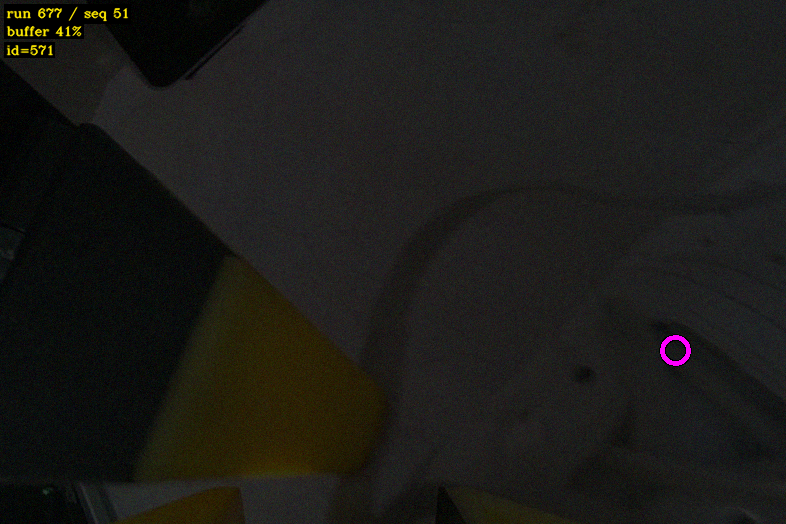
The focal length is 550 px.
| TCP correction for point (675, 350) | Right by 5.8 cm, up by 2.4 cm |
